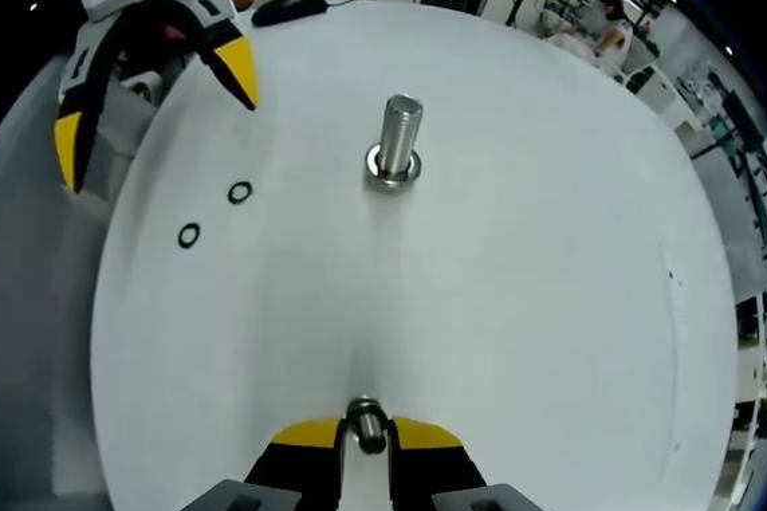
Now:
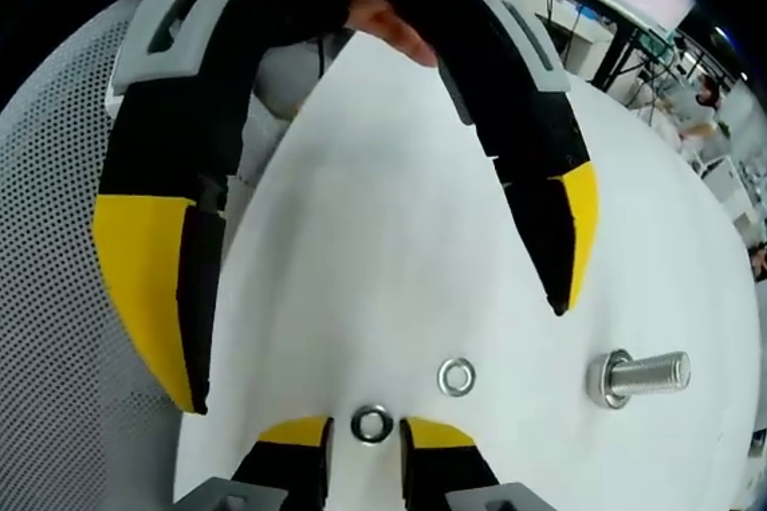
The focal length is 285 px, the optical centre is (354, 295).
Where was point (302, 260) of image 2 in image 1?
[159, 167]
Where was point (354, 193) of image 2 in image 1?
[189, 125]
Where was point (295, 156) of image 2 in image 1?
[161, 120]
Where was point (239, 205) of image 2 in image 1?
[131, 157]
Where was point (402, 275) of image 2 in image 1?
[210, 153]
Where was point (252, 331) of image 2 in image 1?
[133, 212]
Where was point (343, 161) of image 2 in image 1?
[186, 112]
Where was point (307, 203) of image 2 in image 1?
[164, 140]
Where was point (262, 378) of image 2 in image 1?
[136, 234]
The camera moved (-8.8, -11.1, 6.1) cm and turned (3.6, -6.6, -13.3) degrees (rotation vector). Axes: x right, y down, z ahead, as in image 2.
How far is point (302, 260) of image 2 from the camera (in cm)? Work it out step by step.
In image 1: (159, 167)
Lens distortion: too large to triangulate
Depth by eye ≈ 14.5 cm
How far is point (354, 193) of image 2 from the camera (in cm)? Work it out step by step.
In image 1: (189, 125)
Lens distortion: too large to triangulate
Depth by eye ≈ 15.5 cm
